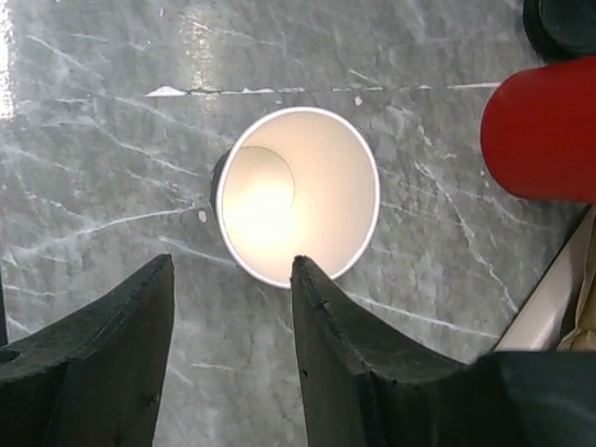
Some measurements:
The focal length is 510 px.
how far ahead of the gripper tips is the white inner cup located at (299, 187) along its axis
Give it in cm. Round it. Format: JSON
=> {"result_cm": 16}
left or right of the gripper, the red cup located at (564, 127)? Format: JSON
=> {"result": "right"}
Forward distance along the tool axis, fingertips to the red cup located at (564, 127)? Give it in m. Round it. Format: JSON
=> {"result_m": 0.17}
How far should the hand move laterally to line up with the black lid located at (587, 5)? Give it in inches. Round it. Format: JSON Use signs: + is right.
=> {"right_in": 11}
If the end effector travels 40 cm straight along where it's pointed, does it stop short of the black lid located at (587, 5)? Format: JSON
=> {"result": false}
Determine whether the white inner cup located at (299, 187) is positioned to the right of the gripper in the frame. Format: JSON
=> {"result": true}
